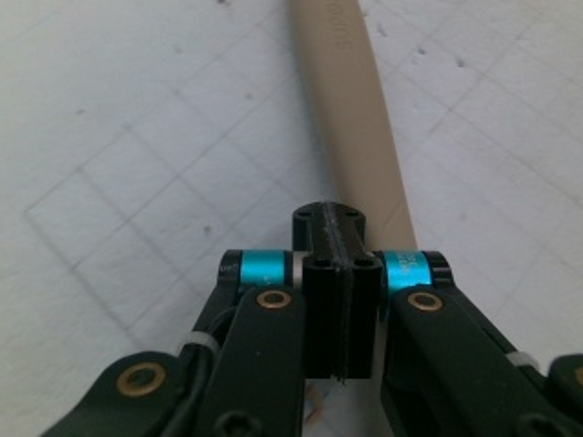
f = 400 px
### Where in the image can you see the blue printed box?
I'd need a view that shows the blue printed box, and this one doesn't.

### Is the camera more than 170 mm away from pixel (288, 286)? True or false?
false

### I need the actual distance from the handle at (356, 117) to pixel (409, 119), not the on-screen one.
About 40 mm.

